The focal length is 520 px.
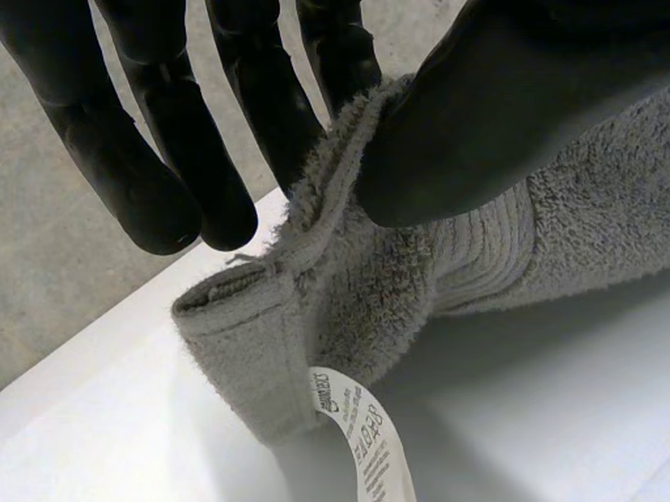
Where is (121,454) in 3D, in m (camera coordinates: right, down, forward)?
(-0.134, 0.128, 0.313)

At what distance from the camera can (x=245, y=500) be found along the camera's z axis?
0.23 m

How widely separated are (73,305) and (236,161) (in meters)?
0.26

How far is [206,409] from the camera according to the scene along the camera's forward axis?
30.6cm

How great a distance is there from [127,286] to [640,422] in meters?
0.55

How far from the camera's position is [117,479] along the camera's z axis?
0.29m

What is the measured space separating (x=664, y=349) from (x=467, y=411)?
7.2cm

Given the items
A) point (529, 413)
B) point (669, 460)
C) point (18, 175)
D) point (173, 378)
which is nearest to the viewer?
point (669, 460)

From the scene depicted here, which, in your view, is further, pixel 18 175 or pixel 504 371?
pixel 18 175

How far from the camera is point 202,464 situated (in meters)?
0.26

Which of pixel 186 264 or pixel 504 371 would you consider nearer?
pixel 504 371

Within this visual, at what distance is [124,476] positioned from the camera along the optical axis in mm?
292

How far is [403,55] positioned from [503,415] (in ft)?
1.97

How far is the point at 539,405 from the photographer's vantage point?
19.1 cm

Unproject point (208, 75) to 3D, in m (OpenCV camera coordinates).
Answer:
(-0.148, -0.206, 0.594)

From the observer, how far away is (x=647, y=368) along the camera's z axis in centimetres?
18.4

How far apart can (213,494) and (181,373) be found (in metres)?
0.13

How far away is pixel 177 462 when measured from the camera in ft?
0.91

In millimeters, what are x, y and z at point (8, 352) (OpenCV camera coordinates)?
(-369, 115, 557)

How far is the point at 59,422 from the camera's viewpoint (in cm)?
40.2

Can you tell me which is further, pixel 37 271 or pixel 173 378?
pixel 37 271

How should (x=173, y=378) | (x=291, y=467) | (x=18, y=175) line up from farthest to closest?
(x=18, y=175)
(x=173, y=378)
(x=291, y=467)

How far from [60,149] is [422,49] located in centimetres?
47.9
